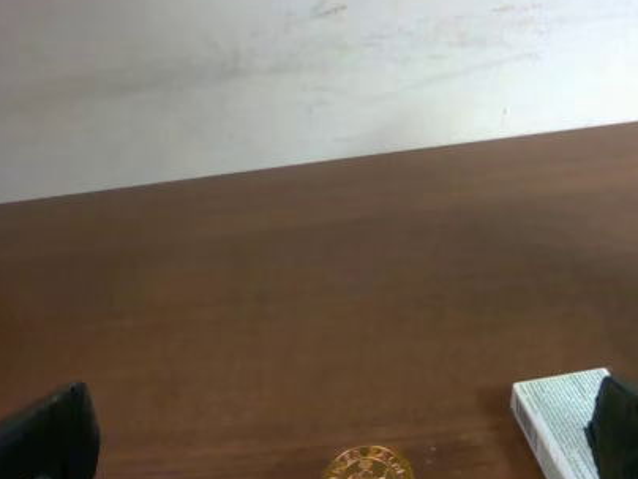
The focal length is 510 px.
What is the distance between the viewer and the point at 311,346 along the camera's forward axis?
357mm

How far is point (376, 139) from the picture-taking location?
1.983 ft

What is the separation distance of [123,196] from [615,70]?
58.7 centimetres

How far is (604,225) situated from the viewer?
0.411 metres

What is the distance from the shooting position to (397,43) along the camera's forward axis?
544mm

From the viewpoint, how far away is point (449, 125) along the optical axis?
58.8 cm

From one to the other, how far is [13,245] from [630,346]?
59.5cm

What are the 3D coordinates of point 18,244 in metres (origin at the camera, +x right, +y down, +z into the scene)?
(-0.327, 0.005, 0.576)

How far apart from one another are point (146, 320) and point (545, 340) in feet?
0.977

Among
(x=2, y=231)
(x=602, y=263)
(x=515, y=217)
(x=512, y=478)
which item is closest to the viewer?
(x=512, y=478)

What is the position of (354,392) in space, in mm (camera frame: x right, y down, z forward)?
(22, 93, 314)

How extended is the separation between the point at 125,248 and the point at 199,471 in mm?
294

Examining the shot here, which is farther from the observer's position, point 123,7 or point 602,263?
point 123,7

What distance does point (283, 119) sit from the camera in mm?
599

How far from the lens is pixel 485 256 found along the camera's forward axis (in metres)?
0.406

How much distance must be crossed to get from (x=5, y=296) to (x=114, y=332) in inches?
5.99

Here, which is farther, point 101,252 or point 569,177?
point 101,252

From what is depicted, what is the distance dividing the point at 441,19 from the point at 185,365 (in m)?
0.422

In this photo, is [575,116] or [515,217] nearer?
[515,217]

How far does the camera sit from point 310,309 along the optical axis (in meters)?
0.391

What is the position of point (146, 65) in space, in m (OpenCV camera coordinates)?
(-0.193, -0.195, 0.580)

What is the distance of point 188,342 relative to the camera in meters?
0.385

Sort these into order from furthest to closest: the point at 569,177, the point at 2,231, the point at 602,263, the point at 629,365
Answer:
the point at 2,231, the point at 569,177, the point at 602,263, the point at 629,365
